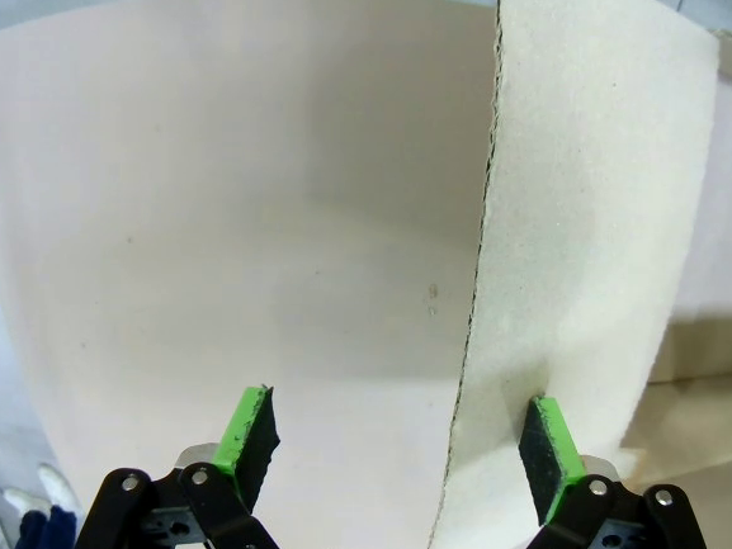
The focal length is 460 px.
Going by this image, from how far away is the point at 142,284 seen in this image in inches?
10.82

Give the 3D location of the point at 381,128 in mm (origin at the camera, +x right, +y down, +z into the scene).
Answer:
(8, -80, 243)

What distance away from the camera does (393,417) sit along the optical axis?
325mm

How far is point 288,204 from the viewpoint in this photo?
0.849ft

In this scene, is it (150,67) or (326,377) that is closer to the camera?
(150,67)

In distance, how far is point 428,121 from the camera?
0.242 meters

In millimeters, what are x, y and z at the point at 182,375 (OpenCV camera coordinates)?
(-131, 72, 304)

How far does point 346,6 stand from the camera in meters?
0.215

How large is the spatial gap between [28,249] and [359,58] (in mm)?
253

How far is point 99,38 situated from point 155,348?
207 millimetres

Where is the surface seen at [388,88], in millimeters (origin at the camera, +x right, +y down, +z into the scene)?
(12, -100, 234)

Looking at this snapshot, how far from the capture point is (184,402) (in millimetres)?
314

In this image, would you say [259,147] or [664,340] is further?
[664,340]

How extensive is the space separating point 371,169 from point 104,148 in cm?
16.1

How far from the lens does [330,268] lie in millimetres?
275

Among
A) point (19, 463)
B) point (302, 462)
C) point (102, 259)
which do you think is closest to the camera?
point (102, 259)

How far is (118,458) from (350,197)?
30.3cm

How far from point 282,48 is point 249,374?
21.0cm

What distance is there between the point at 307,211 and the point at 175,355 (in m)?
0.140

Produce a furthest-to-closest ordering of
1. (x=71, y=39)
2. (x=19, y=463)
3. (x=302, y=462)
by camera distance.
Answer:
(x=19, y=463)
(x=302, y=462)
(x=71, y=39)

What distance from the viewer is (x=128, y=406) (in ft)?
1.036

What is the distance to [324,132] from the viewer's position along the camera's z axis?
24.3cm
